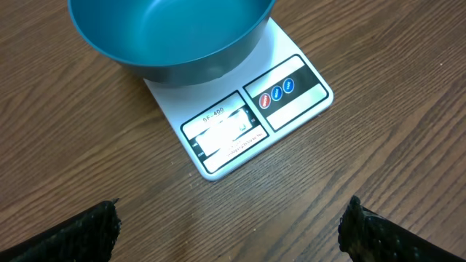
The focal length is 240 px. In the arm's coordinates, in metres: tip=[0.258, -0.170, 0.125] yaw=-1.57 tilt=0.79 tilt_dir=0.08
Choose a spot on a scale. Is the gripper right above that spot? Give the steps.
Scale: pixel (231, 113)
Where the gripper would land: (244, 214)
Gap right in the picture ~ -0.011 m
Gap up in the picture ~ 0.093 m
Picture right, in the arm's axes = (cos(yaw), sin(yaw)) = (cos(-1.57), sin(-1.57)) = (0.001, -1.000)
Picture up, in the arm's axes = (-sin(yaw), cos(yaw)) = (1.000, 0.001)
Move = gap right * picture right + gap up * picture up = -0.011 * (0.001, -1.000) + 0.093 * (1.000, 0.001) = (0.093, 0.011) m
Goal = tip + move = (0.258, -0.170) + (0.093, 0.011) = (0.351, -0.159) m
Distance to move = sqrt(0.093**2 + 0.011**2) = 0.094 m
Lined up (within 0.02 m)? 0.094 >= 0.02, so no
